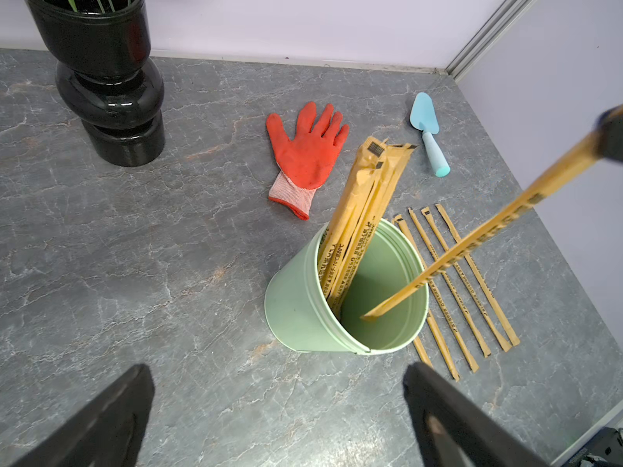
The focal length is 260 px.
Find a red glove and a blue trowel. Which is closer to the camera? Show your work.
Red glove: at (305, 156), depth ≈ 42.9 cm
Blue trowel: at (424, 122), depth ≈ 55.4 cm
Depths: 42.9 < 55.4
Closer: red glove
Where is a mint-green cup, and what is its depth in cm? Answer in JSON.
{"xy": [305, 326], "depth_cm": 22.4}
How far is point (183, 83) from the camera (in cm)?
43.4
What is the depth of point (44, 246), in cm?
29.1
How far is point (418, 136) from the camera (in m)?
0.552
